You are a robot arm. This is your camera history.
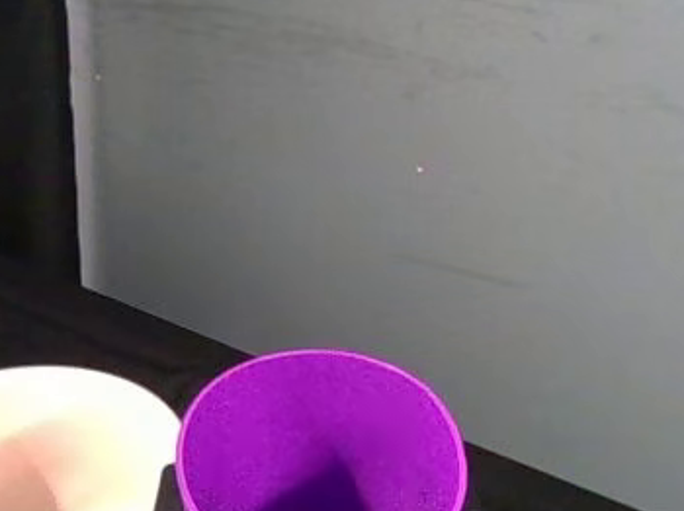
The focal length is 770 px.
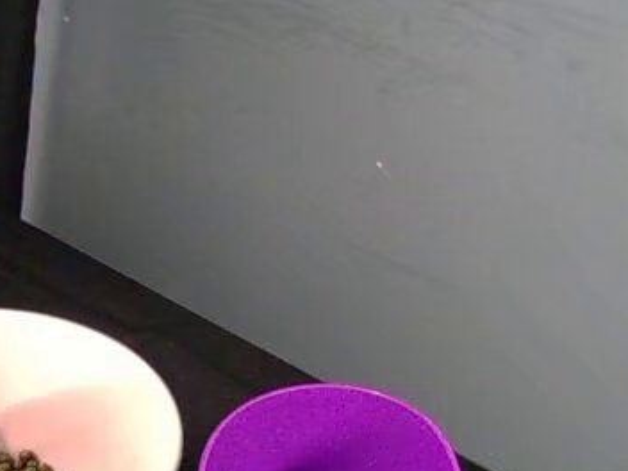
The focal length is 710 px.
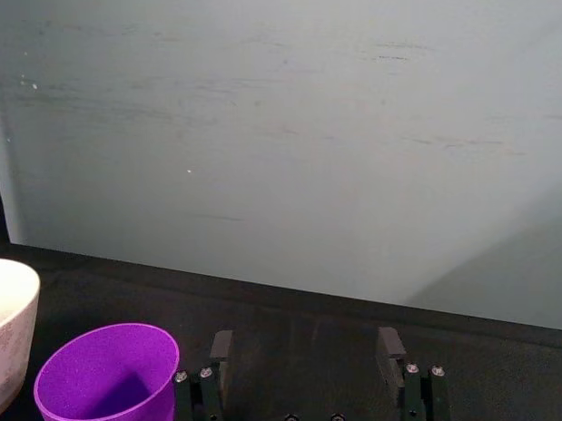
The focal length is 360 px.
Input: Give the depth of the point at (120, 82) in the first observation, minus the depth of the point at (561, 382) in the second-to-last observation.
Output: 0.189m
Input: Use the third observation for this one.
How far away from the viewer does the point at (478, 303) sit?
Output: 0.704m
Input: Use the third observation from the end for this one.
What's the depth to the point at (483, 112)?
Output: 0.681m
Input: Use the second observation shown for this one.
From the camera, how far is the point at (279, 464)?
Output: 0.161m
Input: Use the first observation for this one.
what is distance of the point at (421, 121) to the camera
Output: 0.711m
